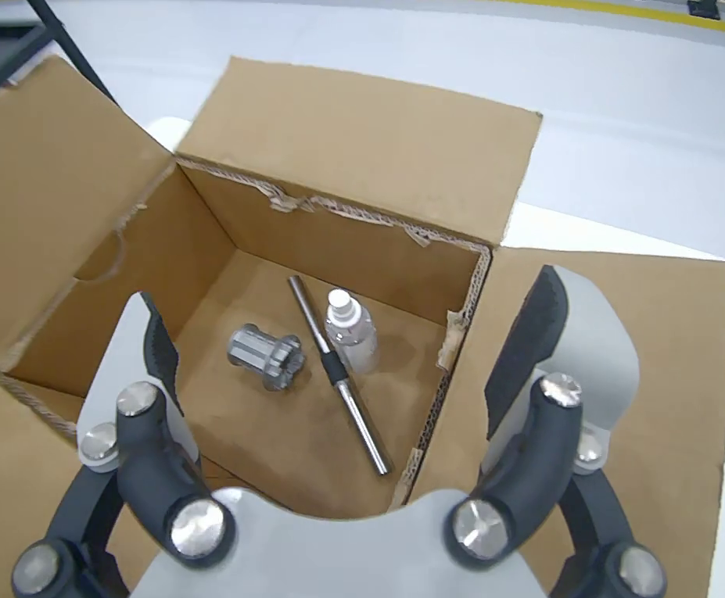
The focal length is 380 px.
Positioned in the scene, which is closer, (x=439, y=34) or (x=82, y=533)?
(x=82, y=533)

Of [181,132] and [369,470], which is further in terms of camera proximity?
[181,132]

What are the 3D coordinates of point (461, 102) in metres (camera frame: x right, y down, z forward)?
(0.080, -0.159, 0.296)

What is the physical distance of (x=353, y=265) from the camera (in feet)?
1.253

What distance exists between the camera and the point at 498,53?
5.006 ft

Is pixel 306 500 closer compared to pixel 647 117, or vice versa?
pixel 306 500

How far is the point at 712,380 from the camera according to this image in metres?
0.173

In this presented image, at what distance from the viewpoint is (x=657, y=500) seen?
16.5 cm

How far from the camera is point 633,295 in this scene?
204 mm

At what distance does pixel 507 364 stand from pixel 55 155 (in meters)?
0.356

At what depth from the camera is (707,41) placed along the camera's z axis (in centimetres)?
141.7

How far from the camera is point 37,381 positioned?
0.296 meters

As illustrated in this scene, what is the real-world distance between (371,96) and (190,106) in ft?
5.384

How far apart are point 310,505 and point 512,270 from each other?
0.264m

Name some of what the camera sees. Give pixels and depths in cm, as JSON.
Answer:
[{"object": "bottle", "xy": [349, 334], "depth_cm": 31.2}, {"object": "hub", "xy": [263, 359], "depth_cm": 36.1}, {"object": "rod", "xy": [337, 372], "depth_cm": 37.7}]

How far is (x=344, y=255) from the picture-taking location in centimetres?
37.0

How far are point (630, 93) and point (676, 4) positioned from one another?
2.549 feet

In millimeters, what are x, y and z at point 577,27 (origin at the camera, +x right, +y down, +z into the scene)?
(975, -1208, 1542)
